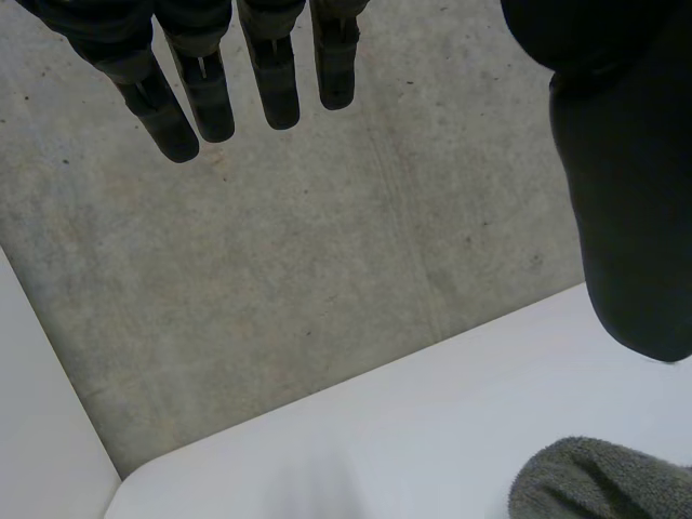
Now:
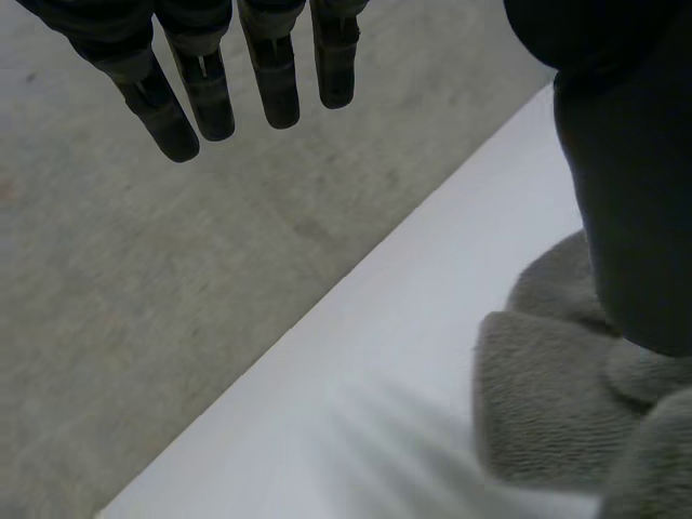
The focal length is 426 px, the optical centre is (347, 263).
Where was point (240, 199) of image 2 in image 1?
[391, 233]
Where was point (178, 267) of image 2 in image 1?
[318, 273]
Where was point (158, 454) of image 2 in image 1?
[239, 422]
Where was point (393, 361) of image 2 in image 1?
[486, 447]
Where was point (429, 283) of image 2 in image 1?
[544, 385]
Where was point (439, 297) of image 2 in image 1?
[551, 404]
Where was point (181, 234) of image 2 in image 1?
[331, 245]
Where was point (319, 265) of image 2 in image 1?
[436, 316]
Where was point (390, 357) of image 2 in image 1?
[485, 441]
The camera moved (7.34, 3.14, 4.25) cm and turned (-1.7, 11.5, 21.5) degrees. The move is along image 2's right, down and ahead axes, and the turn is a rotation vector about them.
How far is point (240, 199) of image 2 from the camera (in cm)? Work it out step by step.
In image 1: (391, 233)
Lens distortion: small
Without the rotation = (391, 233) rotated by (1.7, -11.5, -21.5) degrees = (291, 222)
Shift in x = 291 - 240 = 51 px
Pixels from centre = 291 - 347 = -56 px
Depth = (focal length * move right - pixels from centre * move ahead) / shift = (426 * 7.34 - (-56) * 4.25) / 51 = (3126.84 - (-238)) / 51 = 3364.84 / 51 = 66.0 cm
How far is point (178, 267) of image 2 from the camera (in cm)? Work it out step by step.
In image 1: (318, 273)
Lens distortion: small
Without the rotation = (318, 273) rotated by (1.7, -11.5, -21.5) degrees = (235, 287)
Shift in x = 235 - 178 = 57 px
Pixels from centre = 235 - 347 = -112 px
Depth = (focal length * move right - pixels from centre * move ahead) / shift = (426 * 7.34 - (-112) * 4.25) / 57 = (3126.84 - (-476)) / 57 = 3602.84 / 57 = 63.2 cm
